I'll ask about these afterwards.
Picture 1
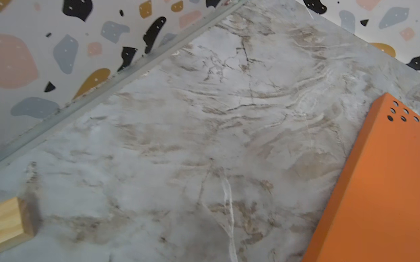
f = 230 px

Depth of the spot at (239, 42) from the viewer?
approximately 0.333 meters
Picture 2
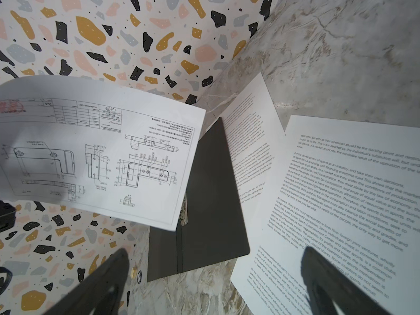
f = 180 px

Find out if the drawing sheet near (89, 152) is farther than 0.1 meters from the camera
yes
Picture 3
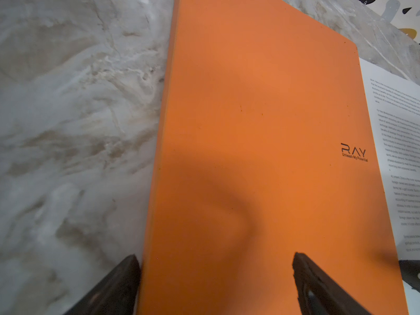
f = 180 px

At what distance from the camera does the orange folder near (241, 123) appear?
approximately 0.132 meters
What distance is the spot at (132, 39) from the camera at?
approximately 0.136 meters
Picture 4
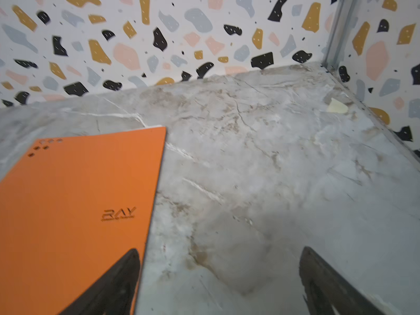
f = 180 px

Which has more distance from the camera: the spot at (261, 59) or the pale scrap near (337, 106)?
the spot at (261, 59)
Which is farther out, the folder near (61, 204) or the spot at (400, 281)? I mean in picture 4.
the folder near (61, 204)
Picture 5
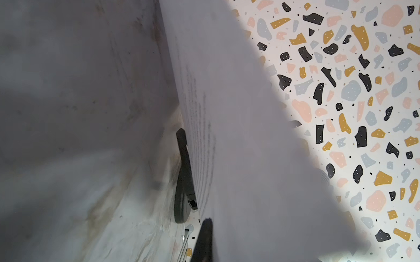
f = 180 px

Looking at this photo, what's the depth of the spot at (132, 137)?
approximately 0.141 meters
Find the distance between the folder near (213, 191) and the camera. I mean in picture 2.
approximately 0.421 meters
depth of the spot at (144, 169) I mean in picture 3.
approximately 0.114 meters
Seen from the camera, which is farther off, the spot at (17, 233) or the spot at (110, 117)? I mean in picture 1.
the spot at (110, 117)
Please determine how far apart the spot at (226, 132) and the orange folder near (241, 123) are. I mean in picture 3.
approximately 0.015 meters
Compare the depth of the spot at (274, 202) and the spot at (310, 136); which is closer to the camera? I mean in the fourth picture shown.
the spot at (274, 202)
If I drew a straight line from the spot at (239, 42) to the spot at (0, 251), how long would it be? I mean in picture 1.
approximately 0.321 meters
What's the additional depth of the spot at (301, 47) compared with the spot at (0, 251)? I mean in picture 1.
approximately 0.172 meters
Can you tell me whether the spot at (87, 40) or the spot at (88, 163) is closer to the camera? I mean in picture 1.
the spot at (88, 163)
